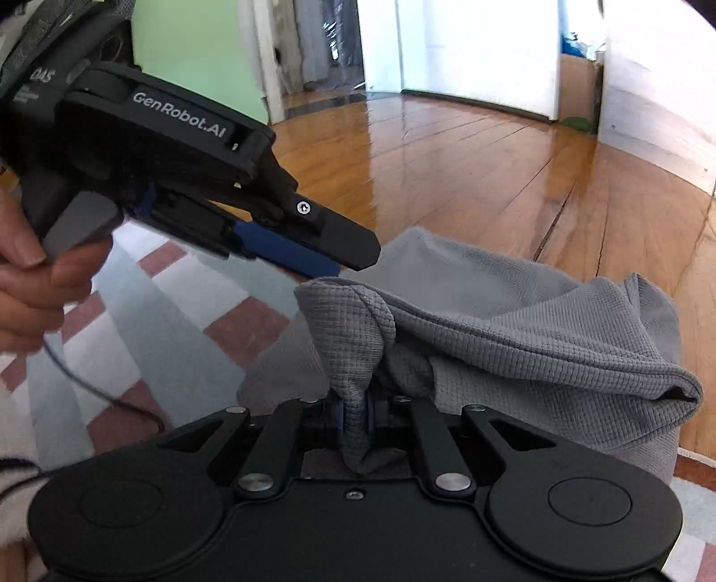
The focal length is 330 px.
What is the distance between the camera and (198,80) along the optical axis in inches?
23.97

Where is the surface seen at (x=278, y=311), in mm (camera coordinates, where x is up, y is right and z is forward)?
(0, -62, 279)

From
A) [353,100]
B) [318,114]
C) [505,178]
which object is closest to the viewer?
[505,178]

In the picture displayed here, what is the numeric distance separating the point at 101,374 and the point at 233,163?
0.844 ft

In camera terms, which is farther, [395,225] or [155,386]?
[395,225]

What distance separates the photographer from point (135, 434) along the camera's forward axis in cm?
20.0

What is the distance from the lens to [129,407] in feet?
0.713

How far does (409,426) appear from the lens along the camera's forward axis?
0.292 ft

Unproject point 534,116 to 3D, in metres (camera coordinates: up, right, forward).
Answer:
(0.650, 0.614, 0.853)

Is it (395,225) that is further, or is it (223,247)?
(395,225)

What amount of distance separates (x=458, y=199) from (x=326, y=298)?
1.216 ft

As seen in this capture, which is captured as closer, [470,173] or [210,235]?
[210,235]

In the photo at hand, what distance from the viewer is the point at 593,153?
1.971 feet

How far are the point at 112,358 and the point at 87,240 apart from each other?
7.18 inches

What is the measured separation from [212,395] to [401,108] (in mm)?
1070

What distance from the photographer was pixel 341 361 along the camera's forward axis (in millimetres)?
109

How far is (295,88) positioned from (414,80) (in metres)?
1.111

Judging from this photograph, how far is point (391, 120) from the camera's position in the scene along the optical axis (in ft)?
2.660

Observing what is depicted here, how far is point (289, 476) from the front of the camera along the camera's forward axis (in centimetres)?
6.2

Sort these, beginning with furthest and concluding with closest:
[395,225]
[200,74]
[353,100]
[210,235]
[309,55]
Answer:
[309,55]
[353,100]
[200,74]
[395,225]
[210,235]

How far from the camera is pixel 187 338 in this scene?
0.878 ft

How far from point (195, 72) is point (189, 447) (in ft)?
2.867

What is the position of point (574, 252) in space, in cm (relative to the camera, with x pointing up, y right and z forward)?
(6.6, 25.3, 31.3)
